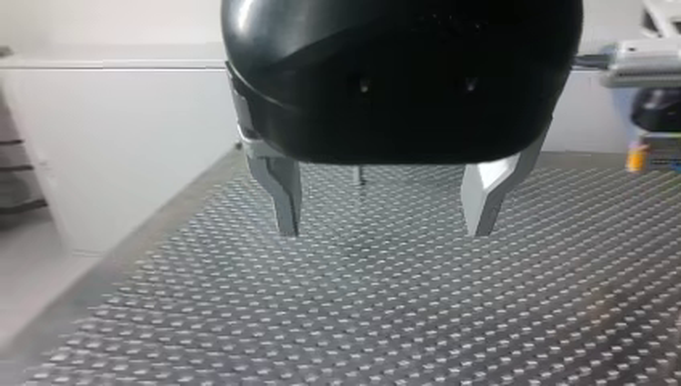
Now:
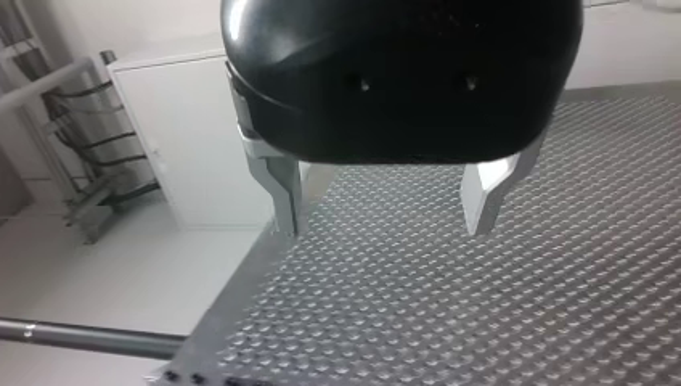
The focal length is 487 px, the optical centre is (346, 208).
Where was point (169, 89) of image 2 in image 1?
[65, 96]
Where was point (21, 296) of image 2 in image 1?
out of view
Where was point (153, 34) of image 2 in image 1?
[62, 36]
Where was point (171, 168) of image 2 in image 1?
[60, 183]
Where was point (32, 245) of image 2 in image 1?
out of view
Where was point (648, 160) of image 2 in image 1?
[548, 235]
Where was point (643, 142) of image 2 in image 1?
[546, 214]
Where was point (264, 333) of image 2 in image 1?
out of view
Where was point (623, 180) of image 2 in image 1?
[519, 256]
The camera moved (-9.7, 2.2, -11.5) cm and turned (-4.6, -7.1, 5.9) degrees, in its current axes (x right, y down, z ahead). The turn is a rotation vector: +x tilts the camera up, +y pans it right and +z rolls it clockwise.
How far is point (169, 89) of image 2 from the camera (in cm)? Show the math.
Same point in image 1: (65, 96)
Lens distortion: small
With the camera's turn undone = (65, 96) rotated by (4.6, 7.1, -5.9) degrees = (125, 88)
Parallax in x = 125 − 169 = -44 px
Pixels from centre = 125 − 346 = -221 px
Depth = (focal length × move right − pixels from centre × move ahead) ÷ parallax = (487 × (-9.7) − (-221) × (-11.5)) ÷ (-44) = (-4723.9 − 2541.5) ÷ (-44) = -7265.4 ÷ (-44) = 165.1 cm
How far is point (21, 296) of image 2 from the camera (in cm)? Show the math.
Same point in image 1: out of view, so can't triangulate
Depth by eye ≈ 196.2 cm
